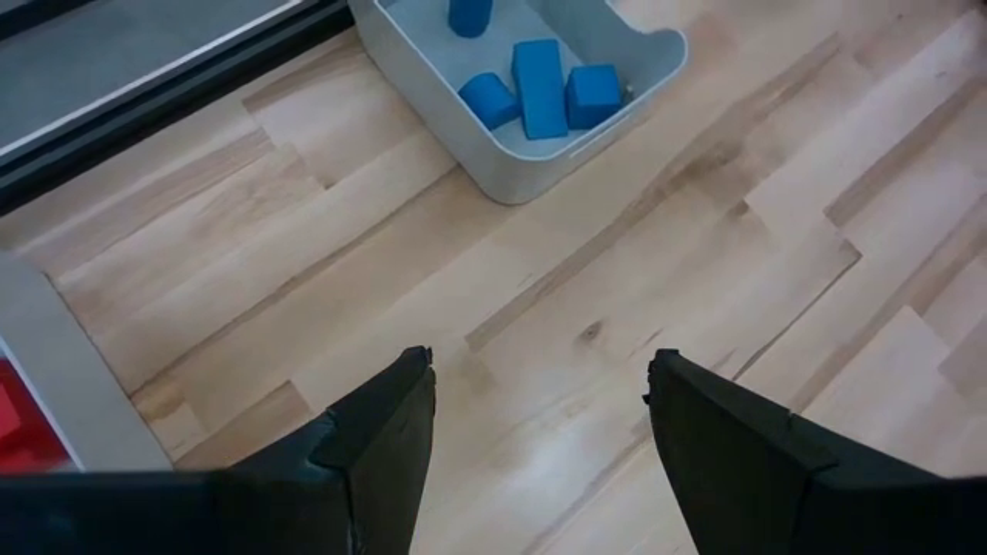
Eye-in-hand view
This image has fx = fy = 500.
Q1. How far should the end effector advance along its axis to be level with the red-block bin at (33, 452)? A rough figure will do.
A1. About 106 millimeters

Q2. Sideways distance, fingertips to the red-block bin at (33, 452)? A rough figure will do.
A2. 243 millimeters to the left

Q3. In the tool frame, what's the up-or-down component of the offset to the red-block bin at (33, 452) from the tool axis? A rough figure will do.
A3. 109 millimeters down

